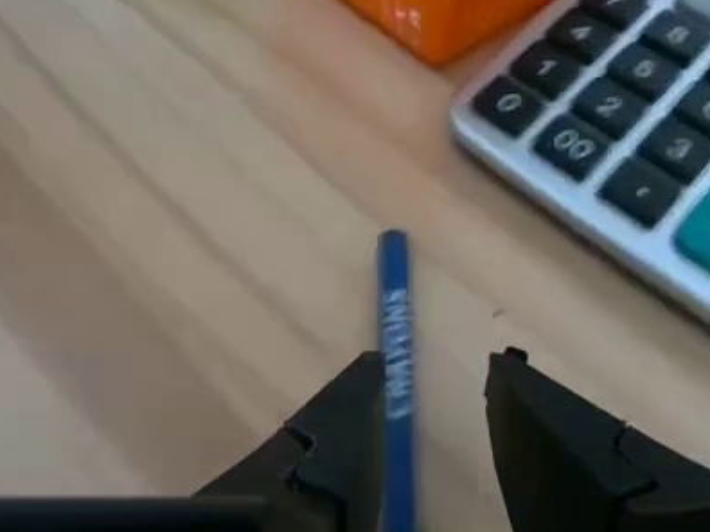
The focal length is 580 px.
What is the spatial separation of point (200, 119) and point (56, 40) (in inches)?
2.50

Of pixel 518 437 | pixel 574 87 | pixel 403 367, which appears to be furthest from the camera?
pixel 574 87

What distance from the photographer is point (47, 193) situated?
0.547 feet

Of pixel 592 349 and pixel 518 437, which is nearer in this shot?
pixel 518 437

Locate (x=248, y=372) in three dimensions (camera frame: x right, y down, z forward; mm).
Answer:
(-25, 25, 139)

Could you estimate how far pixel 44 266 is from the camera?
0.506 feet

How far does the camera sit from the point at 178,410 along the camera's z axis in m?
0.134

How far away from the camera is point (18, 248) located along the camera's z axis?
0.157 metres

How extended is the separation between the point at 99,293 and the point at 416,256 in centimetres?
8.1

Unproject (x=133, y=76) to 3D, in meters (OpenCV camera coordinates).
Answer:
(-0.070, -0.061, 0.191)

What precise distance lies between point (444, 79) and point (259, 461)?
155 mm

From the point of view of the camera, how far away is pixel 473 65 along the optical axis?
0.192m

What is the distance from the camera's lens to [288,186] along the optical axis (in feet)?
0.550

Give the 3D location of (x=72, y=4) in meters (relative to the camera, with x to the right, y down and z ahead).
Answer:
(-0.098, -0.092, 0.210)

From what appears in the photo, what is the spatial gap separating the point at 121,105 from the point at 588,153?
0.457 ft

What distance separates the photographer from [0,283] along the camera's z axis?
15.2 cm

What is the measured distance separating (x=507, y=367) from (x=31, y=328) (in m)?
0.115

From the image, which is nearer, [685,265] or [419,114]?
[685,265]

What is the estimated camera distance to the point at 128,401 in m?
0.135

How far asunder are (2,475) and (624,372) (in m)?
0.142

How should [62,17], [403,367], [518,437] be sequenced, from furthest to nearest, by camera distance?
[62,17]
[403,367]
[518,437]

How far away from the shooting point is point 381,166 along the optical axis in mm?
171

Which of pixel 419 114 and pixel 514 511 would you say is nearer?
pixel 514 511
